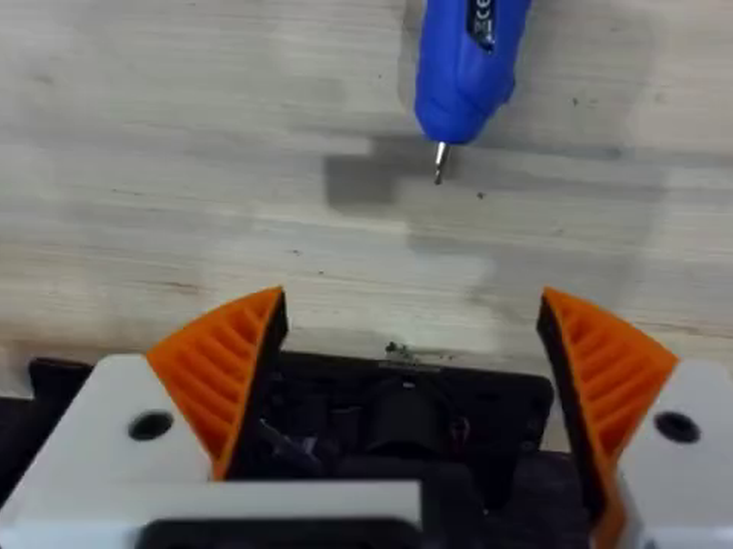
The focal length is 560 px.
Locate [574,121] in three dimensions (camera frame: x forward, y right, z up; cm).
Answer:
(29.5, 11.3, 8.3)

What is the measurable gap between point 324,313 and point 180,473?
0.878 feet

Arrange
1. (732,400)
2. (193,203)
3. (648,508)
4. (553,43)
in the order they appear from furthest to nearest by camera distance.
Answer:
(193,203)
(553,43)
(732,400)
(648,508)

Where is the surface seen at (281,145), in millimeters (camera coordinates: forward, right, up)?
(318, -48, 73)

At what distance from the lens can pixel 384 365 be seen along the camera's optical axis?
1.249 feet

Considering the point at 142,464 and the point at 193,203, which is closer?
the point at 142,464

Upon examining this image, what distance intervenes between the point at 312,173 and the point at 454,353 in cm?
15.5

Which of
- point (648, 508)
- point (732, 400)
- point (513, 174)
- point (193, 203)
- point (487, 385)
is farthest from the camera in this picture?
point (487, 385)

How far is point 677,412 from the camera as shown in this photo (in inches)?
4.53

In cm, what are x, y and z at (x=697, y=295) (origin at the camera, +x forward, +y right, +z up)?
(34.0, 20.8, -1.3)

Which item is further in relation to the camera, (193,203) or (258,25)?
(193,203)

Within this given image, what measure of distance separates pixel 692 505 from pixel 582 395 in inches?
1.52

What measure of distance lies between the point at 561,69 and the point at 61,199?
11.76 inches

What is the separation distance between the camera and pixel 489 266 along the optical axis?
13.53 inches

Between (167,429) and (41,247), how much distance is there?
300 mm

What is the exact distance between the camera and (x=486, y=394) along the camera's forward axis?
0.377 m

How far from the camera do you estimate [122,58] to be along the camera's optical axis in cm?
30.3

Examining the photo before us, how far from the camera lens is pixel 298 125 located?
0.312 meters

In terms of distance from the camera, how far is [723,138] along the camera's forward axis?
29.2 centimetres

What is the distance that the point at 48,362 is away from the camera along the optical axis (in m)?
0.407

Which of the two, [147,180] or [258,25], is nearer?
[258,25]

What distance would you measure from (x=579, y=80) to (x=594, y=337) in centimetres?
18.7

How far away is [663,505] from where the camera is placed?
9.6 cm
